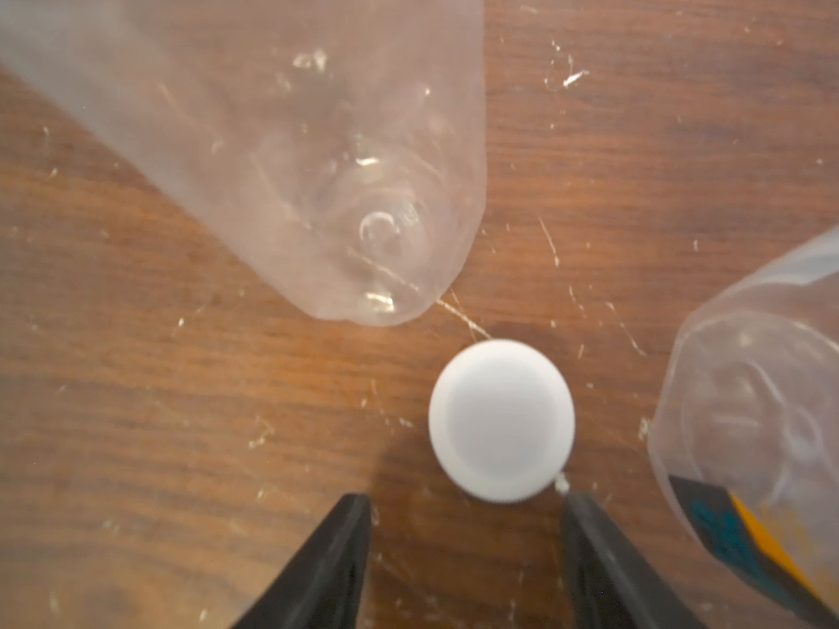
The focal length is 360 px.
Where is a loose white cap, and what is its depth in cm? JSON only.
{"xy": [501, 420], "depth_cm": 10.4}
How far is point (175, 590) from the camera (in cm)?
9.9
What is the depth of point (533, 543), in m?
0.099
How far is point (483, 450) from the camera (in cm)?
10.2
